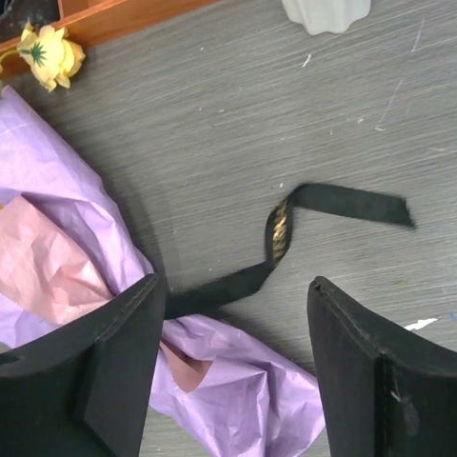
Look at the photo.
> Euclidean distance, fingertips → the white vase (metres)?
Approximately 0.285 metres.
> What distance along the pointing axis separates the jaws from the black ribbon at (337, 200) (metres)?
Approximately 0.169 metres.
> How far left or right should I steer the arm to line up with the black ribbon at (337, 200) (metres)?
Right 0.087 metres.
